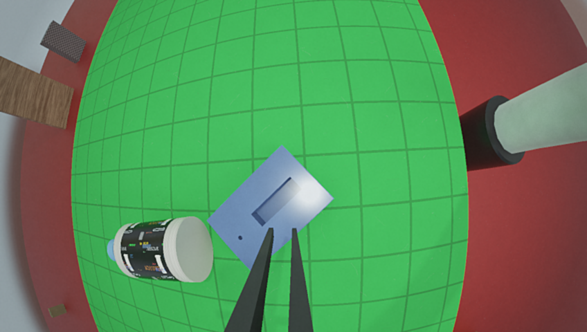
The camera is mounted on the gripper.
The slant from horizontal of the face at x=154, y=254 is 5°.
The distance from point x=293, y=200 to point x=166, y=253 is 5 inches.
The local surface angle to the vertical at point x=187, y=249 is 0°.
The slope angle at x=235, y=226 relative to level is 0°.
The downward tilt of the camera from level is 81°.
